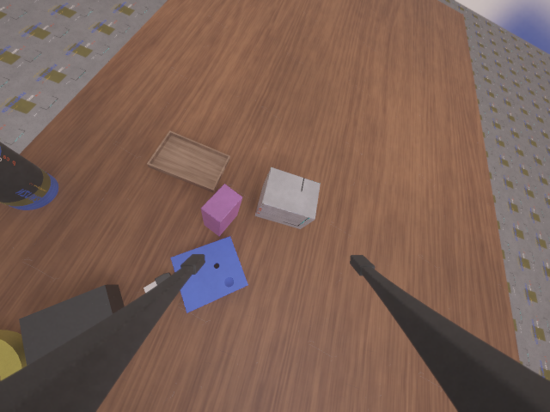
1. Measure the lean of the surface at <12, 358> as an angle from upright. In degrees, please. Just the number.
90
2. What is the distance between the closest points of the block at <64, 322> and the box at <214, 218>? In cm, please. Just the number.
12.6
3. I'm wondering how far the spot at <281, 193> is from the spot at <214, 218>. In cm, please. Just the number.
10.2
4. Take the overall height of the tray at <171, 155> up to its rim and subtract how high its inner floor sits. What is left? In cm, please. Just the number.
0.8
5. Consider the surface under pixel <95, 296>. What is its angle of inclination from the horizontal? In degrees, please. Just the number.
0
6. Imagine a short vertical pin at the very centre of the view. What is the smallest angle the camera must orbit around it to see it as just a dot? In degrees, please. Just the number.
25
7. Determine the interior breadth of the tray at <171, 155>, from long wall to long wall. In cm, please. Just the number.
6.4
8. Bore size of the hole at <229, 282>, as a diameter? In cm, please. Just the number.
1.3
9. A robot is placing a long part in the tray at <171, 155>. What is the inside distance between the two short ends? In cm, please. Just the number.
10.0
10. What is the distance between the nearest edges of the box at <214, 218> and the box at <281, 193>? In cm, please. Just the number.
2.8
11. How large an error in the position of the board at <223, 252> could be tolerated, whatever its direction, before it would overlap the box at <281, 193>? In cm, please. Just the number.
5.2
